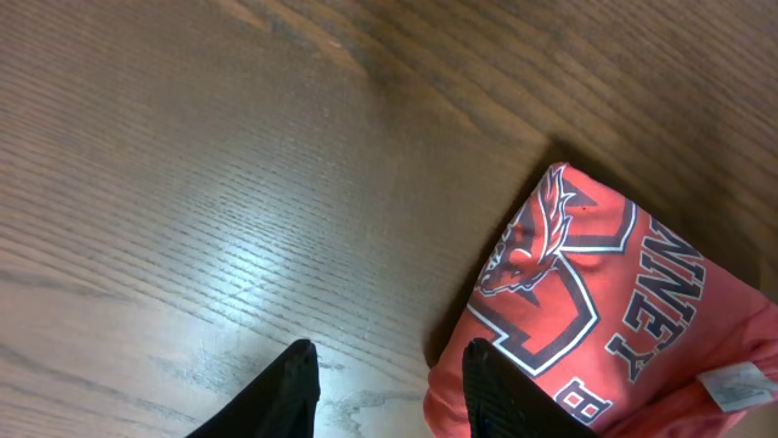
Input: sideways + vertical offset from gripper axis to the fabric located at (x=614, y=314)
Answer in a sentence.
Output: To center the fabric located at (x=614, y=314) on the tool axis, the gripper moves 5 inches right and 3 inches down.
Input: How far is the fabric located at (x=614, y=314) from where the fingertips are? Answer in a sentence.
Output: The separation between the fingertips and the fabric measures 7 inches.
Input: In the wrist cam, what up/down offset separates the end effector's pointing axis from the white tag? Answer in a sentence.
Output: Relative to where the jaws point in the wrist view, the white tag is 5 inches down.
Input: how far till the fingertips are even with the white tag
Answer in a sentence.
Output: The remaining forward travel before the fingers are even with the white tag is 4 inches.
